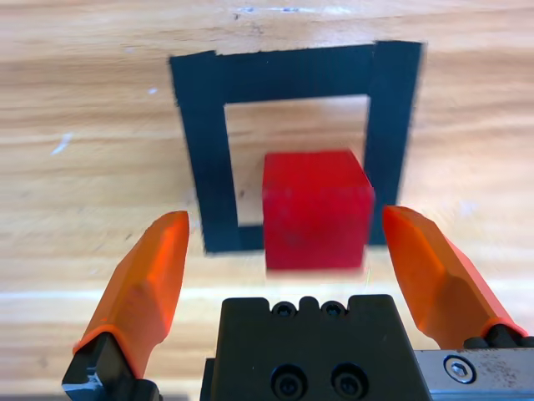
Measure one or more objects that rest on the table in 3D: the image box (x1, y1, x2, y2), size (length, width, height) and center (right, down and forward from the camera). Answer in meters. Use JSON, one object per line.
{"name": "red cube", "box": [263, 150, 375, 270], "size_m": [0.039, 0.035, 0.042], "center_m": [0.019, 0.001, 0.142]}

